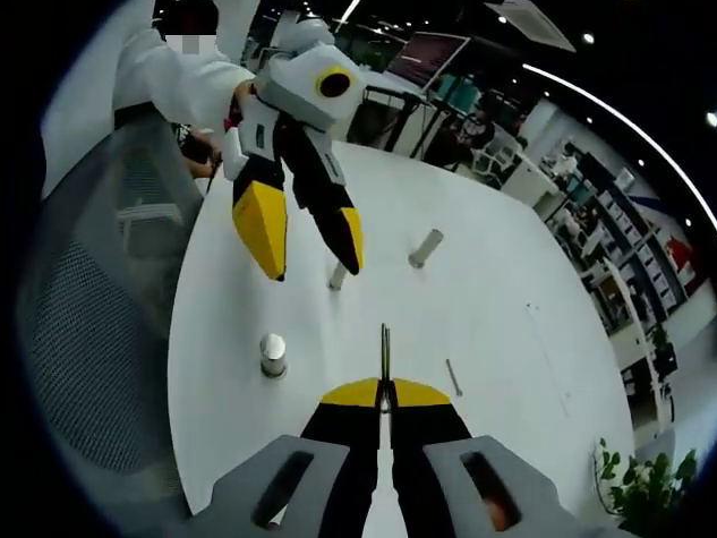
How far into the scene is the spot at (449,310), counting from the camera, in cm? That's 32.2 centimetres.
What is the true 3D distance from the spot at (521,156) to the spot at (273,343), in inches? It's about 151.9 inches.
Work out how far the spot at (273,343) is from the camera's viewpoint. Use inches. I'd estimate 6.2 inches.
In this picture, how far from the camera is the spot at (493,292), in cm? 38.4 centimetres.
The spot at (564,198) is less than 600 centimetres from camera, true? yes
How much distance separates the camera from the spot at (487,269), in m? 0.420 metres or so.
